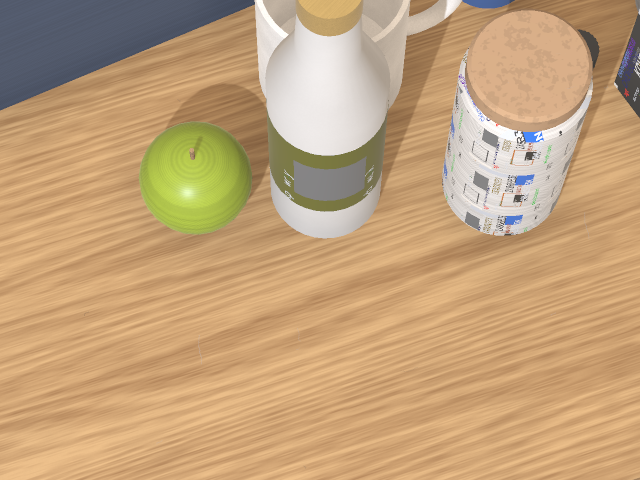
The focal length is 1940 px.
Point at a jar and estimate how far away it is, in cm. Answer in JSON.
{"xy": [516, 120], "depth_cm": 91.0}
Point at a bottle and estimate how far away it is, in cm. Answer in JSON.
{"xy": [326, 120], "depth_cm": 91.2}
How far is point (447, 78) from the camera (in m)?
1.083
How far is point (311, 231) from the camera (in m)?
1.043
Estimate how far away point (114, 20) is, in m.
1.041
